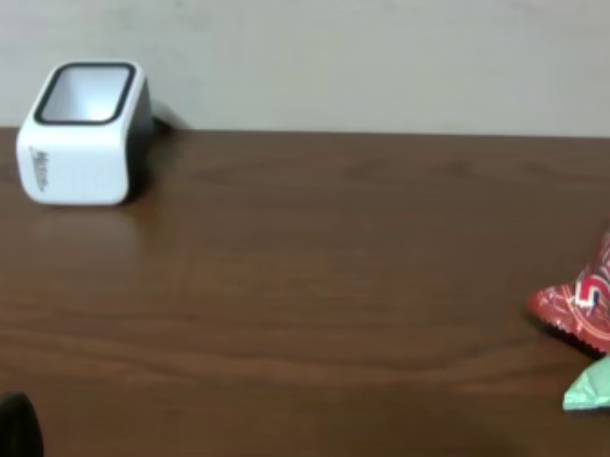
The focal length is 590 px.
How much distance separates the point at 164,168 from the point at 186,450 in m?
0.32

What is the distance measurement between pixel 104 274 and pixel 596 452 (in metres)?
0.32

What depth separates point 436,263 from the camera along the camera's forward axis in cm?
41.4

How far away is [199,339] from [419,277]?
0.15 meters

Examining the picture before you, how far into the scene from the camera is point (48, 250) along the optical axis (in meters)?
0.44

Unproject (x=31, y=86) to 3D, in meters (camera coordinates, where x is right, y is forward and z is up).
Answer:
(-0.280, 0.613, 0.146)

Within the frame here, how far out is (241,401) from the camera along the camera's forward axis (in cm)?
31.3

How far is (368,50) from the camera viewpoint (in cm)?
56.5

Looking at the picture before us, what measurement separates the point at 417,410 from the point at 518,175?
294mm

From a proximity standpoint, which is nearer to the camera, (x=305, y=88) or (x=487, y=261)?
(x=487, y=261)

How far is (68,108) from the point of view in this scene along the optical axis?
1.609 ft

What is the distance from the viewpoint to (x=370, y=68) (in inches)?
22.63

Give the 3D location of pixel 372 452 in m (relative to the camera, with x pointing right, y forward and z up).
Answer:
(0.033, 0.284, -0.108)

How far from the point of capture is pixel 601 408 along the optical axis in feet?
0.99

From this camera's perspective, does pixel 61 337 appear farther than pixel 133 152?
No

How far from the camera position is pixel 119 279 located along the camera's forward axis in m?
0.41

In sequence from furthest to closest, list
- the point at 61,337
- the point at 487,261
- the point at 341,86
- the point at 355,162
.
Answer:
the point at 341,86 > the point at 355,162 > the point at 487,261 > the point at 61,337

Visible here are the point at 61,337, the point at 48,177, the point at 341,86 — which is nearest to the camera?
the point at 61,337

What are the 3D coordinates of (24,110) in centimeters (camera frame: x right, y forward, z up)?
(-29.5, 62.9, 12.5)

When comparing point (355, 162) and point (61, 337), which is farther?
point (355, 162)

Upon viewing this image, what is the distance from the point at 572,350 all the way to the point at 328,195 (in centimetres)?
23.4

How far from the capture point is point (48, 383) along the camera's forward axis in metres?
0.33

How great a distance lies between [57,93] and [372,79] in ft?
0.95
